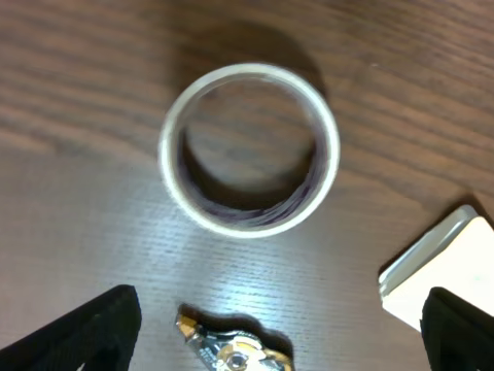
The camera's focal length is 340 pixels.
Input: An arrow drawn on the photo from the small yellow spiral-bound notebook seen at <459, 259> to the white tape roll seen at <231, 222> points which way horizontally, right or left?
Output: Left.
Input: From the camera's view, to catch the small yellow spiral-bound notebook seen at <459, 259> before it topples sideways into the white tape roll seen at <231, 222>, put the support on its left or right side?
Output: Left.
